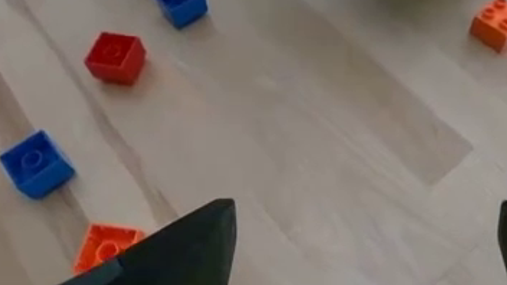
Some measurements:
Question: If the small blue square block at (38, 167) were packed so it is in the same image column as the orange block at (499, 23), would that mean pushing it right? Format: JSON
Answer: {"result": "yes"}

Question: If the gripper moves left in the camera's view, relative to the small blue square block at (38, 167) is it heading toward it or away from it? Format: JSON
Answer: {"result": "toward it"}

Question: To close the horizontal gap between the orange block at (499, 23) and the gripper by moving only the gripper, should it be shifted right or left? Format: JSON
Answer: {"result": "right"}

